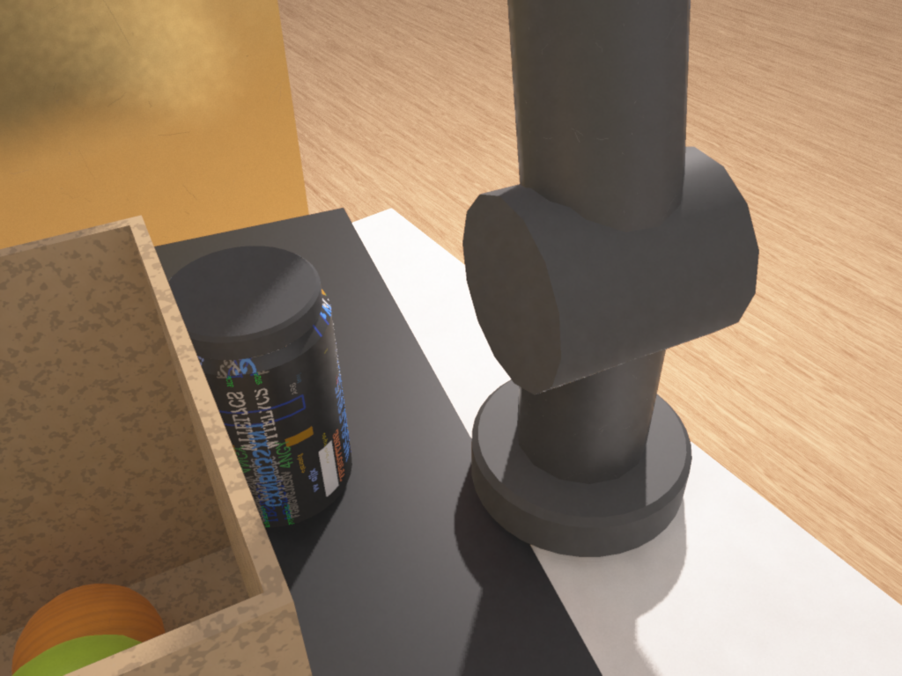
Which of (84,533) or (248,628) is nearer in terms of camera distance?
(248,628)

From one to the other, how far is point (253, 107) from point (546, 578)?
618 mm

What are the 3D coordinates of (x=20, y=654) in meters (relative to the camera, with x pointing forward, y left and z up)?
(0.357, 0.190, -0.140)

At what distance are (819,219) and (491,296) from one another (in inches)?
84.63

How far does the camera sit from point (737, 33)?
3.396 m

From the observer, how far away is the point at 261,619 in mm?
193

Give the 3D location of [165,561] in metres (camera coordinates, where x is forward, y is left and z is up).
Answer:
(0.449, 0.159, -0.124)

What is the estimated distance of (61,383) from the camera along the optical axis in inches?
13.96

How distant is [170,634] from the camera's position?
18.9cm

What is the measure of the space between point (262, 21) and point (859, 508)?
133.8 cm

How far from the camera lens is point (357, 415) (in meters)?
0.550

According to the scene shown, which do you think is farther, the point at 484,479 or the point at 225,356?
the point at 484,479

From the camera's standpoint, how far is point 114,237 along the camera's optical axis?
12.87 inches

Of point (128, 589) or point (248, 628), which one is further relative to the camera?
point (128, 589)

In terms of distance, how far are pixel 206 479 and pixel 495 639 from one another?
6.85 inches

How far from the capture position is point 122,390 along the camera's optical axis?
0.371m

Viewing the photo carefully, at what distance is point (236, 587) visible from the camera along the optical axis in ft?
1.462
